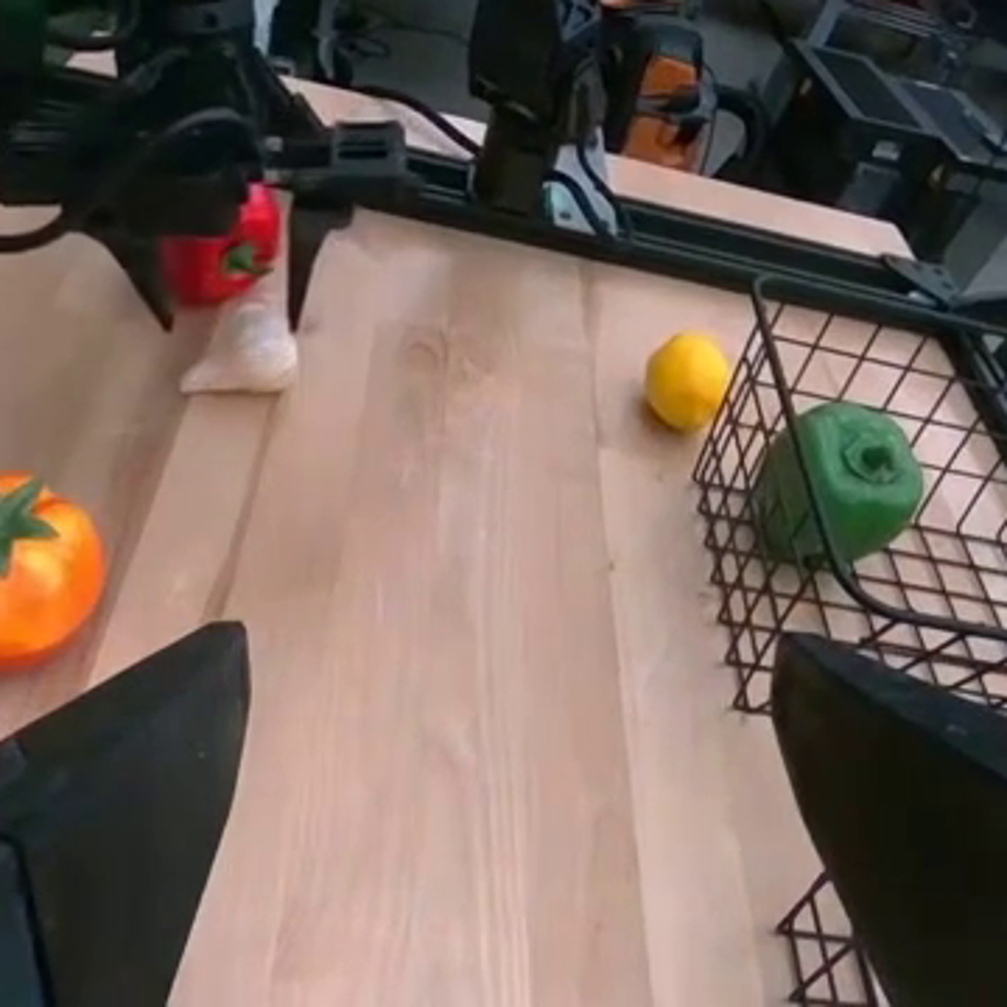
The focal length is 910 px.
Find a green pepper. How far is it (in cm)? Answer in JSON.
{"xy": [843, 437], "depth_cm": 47.1}
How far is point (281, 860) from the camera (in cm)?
34.1
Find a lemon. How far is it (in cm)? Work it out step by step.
Location: (689, 365)
Opposite edges: (657, 413), (720, 350)
Apparent span = √((720 - 657)² + (413 - 350)²) = 89 px
Physical span ≈ 5.3 cm
Depth = focal length · physical span / apparent span = 910 · 5.3 / 89 = 54.2 cm
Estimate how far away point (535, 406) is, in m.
0.555
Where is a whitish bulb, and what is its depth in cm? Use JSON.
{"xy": [253, 353], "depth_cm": 49.8}
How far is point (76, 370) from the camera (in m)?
0.490
